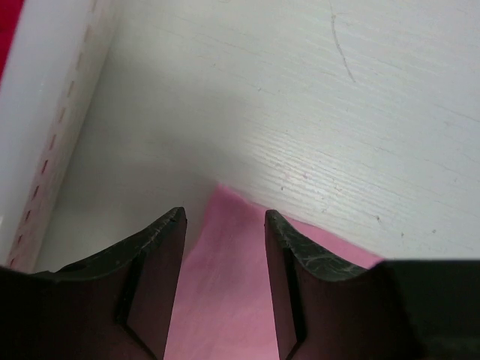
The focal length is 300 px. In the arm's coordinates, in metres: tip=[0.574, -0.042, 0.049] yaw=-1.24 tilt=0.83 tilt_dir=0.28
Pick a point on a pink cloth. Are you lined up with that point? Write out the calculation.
Pink cloth: pixel (222, 316)
Where the gripper would land if lowered straight down: (223, 207)
Error right in the picture ≈ 0.000 m
Error up in the picture ≈ -0.070 m
Picture right, in the arm's axes = (cos(yaw), sin(yaw)) = (cos(-1.24), sin(-1.24)) = (0.325, -0.946)
Picture up, in the arm's axes = (-sin(yaw), cos(yaw)) = (0.946, 0.325)
Move = error right × picture right + error up × picture up = 0.000 × (0.325, -0.946) + (-0.070) × (0.946, 0.325) = (-0.066, -0.023) m
Goal = tip + move = (0.574, -0.042) + (-0.066, -0.023) = (0.508, -0.065) m
Distance to move = √((-0.066)² + (-0.023)²) = 0.070 m
Lined up (within 0.02 m)? 0.070 ≥ 0.02, so no
